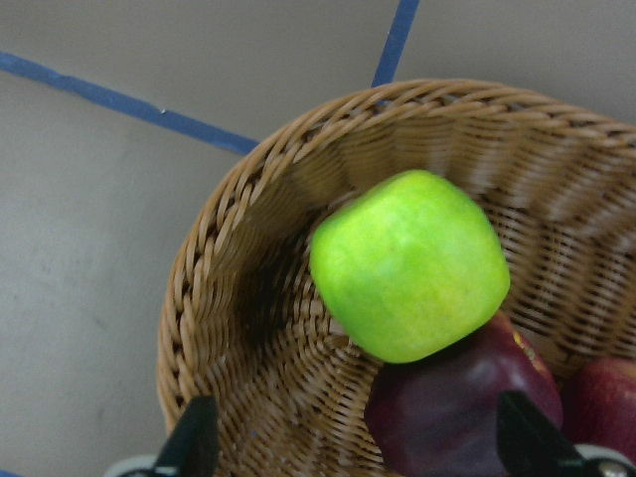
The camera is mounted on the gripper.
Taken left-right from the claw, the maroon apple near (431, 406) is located 3.4 centimeters to the right.
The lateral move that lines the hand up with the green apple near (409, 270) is 2.3 centimeters to the right.
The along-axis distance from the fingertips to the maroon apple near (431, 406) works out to 3.0 centimeters.
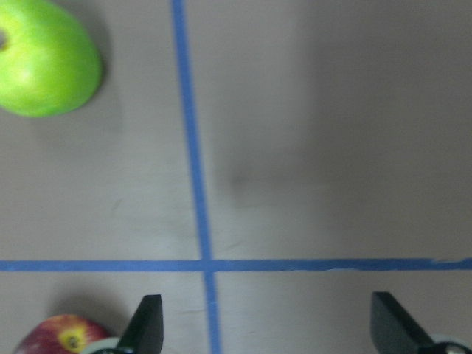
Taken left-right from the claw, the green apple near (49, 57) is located 12.9 centimeters to the left.
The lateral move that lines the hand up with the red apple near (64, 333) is 14.9 centimeters to the left.
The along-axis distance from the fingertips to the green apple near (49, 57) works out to 6.3 centimeters.
